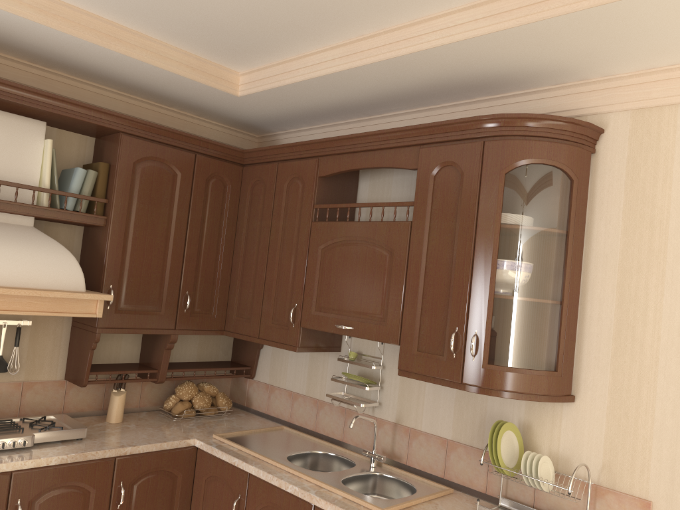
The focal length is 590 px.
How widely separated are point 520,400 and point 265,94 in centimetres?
179

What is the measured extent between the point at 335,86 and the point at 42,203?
4.62 ft

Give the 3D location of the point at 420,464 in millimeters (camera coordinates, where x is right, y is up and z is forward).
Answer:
(354, -926, 2603)

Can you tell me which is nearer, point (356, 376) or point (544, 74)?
point (544, 74)

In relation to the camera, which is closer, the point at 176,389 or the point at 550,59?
the point at 550,59

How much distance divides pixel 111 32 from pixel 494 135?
160cm

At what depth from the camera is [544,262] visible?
2120mm

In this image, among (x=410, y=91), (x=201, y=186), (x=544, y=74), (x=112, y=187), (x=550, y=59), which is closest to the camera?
(x=550, y=59)

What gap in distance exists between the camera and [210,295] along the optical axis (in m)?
3.16

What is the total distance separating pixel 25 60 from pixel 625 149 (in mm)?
2591

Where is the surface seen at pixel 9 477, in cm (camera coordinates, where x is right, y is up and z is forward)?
(-124, -83, 221)

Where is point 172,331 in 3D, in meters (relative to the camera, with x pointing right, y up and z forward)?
(-0.85, -0.39, 3.00)

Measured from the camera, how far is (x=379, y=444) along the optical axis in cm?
277

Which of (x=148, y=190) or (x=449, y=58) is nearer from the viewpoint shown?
(x=449, y=58)

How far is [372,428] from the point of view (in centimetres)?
281

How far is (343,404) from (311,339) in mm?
392

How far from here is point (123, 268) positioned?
9.22ft

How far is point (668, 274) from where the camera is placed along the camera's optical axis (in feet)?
6.57

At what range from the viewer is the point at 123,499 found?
2.50m

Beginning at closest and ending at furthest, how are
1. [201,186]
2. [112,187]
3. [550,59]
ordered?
[550,59]
[112,187]
[201,186]

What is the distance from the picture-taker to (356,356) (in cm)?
289

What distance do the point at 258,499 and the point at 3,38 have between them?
7.15 feet

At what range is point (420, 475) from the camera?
257 cm
